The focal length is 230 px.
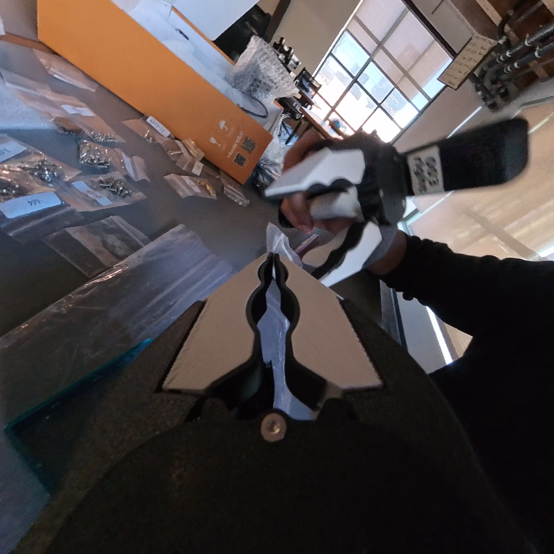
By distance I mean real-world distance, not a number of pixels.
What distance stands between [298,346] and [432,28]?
6.810 metres

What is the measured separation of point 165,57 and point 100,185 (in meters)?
0.198

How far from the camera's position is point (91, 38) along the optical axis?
273 millimetres

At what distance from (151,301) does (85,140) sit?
0.182m

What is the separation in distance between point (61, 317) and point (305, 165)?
17.6cm

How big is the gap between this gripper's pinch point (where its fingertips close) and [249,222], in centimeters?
18.6

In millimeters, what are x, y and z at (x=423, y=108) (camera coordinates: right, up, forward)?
(3058, 3522, 4854)

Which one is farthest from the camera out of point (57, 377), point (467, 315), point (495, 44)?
point (495, 44)

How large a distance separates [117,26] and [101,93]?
7.2 cm

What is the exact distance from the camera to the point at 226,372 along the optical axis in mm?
67

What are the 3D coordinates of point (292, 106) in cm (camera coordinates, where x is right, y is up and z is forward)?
(24.8, 269.2, 366.5)

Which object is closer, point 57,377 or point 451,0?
point 57,377

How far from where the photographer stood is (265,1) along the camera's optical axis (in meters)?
4.689

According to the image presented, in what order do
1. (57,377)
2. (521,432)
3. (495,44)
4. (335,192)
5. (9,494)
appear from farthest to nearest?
(495,44) > (521,432) > (335,192) > (57,377) > (9,494)

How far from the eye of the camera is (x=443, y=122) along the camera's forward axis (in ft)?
15.998

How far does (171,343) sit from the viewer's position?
0.249 feet

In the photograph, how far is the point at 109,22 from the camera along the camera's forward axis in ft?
0.862

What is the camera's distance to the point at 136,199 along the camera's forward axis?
222 millimetres

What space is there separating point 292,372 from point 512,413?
1.185 feet

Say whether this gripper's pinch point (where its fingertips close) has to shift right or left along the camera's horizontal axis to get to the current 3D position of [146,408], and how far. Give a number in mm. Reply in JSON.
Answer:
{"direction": "left", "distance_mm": 33}

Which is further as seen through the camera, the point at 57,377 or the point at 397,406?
the point at 57,377

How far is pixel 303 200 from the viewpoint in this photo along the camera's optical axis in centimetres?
23.9

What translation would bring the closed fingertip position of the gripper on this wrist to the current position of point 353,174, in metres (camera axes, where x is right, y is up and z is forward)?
(0.059, 0.064, 0.026)

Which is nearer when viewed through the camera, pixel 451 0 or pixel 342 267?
pixel 342 267

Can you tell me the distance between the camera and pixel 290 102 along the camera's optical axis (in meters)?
3.634

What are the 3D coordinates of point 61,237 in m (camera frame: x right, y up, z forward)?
(-0.150, 0.028, 0.161)

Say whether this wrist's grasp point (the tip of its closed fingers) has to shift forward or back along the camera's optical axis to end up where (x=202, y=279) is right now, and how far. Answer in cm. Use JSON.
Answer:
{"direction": "forward", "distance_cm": 6.3}
